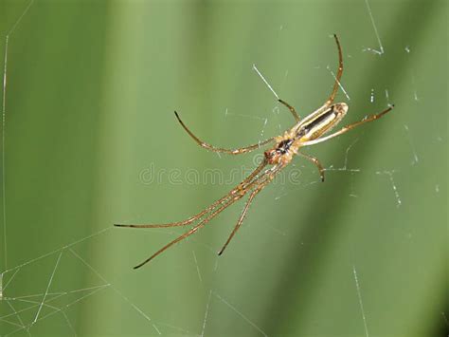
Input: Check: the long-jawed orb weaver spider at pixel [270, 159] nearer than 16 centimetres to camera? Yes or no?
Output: Yes
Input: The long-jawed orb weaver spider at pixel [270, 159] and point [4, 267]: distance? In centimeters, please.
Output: 3.1 centimetres
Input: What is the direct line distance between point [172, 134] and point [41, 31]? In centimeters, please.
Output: 1.3 centimetres
